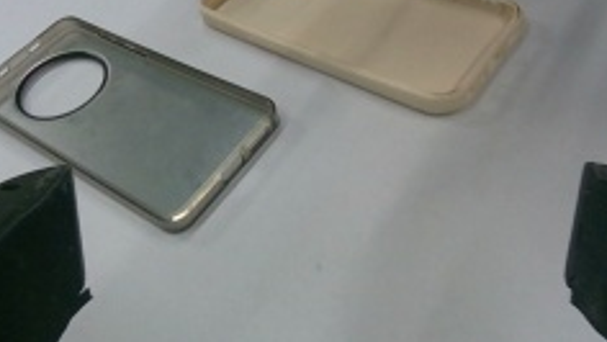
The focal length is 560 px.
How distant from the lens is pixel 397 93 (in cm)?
26.1

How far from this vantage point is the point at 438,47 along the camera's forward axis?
0.283 m

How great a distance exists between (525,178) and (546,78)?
60mm

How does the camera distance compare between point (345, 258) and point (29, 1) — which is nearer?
point (345, 258)

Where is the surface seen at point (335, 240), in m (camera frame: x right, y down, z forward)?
(0.012, 0.027, 0.224)

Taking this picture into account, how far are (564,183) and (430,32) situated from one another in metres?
0.108

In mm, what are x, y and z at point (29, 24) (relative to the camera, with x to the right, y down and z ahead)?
(-182, -97, 358)

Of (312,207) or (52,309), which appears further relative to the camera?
(312,207)

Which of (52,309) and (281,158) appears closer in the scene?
(52,309)

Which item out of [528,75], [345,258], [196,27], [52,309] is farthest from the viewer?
[196,27]

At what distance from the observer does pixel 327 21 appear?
0.309m

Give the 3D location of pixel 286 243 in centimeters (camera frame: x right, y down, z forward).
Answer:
(-0.7, 2.9, 22.6)

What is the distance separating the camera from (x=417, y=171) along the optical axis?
9.45 inches

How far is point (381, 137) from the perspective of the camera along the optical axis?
0.254 metres

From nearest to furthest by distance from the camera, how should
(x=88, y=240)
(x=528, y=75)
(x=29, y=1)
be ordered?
(x=88, y=240), (x=528, y=75), (x=29, y=1)

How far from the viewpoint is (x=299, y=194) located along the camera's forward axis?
0.241m

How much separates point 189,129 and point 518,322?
6.62 inches

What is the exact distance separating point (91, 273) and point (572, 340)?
181 mm

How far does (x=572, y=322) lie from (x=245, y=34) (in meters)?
0.211

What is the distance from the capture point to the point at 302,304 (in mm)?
209

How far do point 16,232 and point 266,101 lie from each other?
8.02 inches

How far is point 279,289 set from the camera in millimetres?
214

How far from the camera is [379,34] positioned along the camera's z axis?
0.968ft
